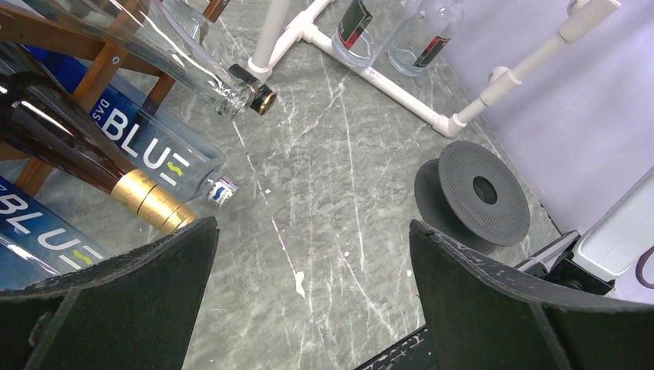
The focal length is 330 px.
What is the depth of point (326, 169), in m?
0.531
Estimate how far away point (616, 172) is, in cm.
65.5
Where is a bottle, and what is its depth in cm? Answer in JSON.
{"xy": [48, 129], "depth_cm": 24.3}
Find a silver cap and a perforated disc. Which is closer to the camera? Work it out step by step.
Silver cap: pixel (224, 189), depth ~ 35.1 cm
Perforated disc: pixel (482, 190), depth ~ 59.1 cm
Depths: 35.1 < 59.1
Closer to the camera: silver cap
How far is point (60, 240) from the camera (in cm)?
26.9
